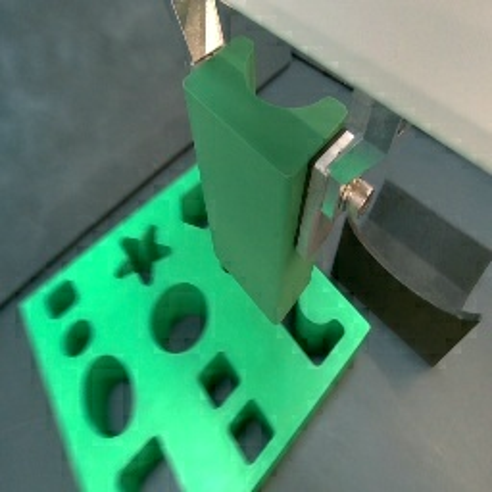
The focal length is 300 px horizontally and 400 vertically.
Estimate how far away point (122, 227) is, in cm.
31.2
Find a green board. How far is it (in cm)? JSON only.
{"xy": [116, 316], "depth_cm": 26.7}
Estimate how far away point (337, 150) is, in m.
0.10
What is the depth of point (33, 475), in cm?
25.4
